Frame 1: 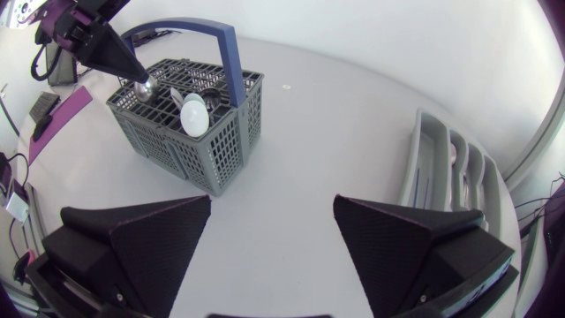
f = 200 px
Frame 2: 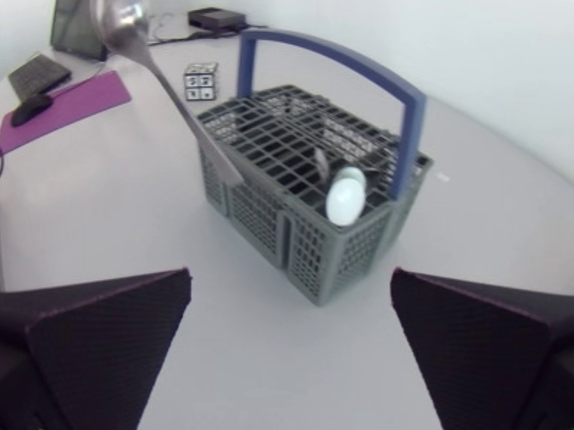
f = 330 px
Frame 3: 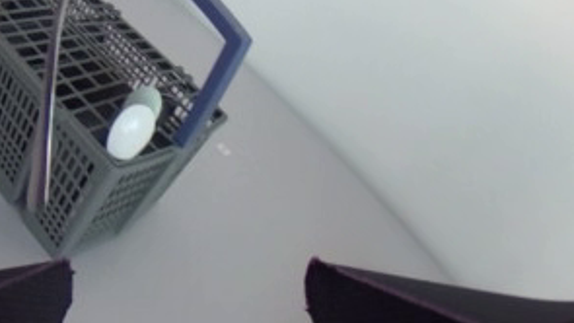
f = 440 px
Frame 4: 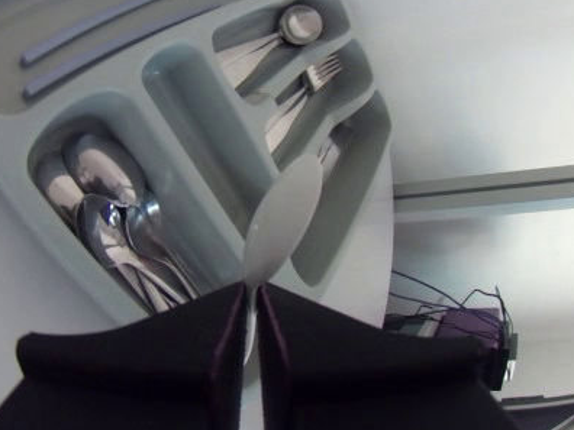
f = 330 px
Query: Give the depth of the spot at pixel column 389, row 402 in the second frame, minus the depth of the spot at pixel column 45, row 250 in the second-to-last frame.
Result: -48 mm
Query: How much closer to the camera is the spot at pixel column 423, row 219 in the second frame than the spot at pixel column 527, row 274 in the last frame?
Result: 524 mm
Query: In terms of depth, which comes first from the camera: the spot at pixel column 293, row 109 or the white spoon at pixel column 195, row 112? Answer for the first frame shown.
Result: the white spoon at pixel column 195, row 112
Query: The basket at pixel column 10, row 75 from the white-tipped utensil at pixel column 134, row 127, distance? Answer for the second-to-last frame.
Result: 107 mm
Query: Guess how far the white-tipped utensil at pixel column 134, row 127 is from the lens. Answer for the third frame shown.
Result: 246 mm
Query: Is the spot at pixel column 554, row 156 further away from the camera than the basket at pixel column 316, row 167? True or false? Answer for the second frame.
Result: true
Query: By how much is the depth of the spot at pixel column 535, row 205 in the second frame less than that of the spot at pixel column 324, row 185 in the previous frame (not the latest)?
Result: 242 mm
